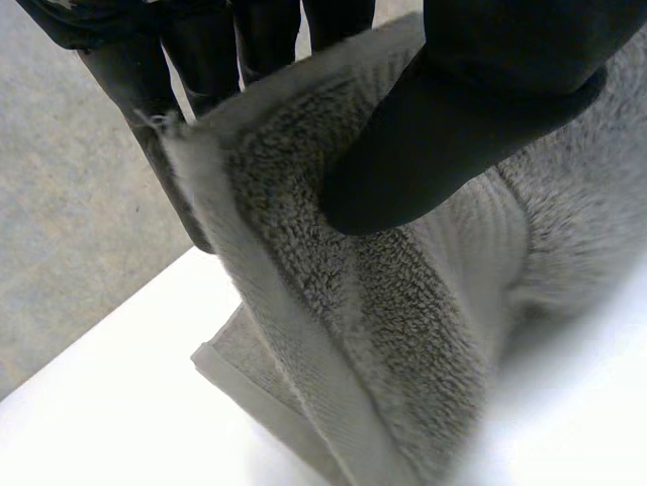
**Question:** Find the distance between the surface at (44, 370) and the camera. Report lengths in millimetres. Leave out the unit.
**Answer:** 550

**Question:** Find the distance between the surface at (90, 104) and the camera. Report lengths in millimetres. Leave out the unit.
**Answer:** 558

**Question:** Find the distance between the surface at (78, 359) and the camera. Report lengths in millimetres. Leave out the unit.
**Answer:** 529

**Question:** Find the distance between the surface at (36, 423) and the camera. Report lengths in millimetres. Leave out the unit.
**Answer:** 448

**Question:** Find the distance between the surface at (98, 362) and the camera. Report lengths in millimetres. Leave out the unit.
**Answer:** 500

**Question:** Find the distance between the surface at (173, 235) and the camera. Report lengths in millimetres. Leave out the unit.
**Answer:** 645

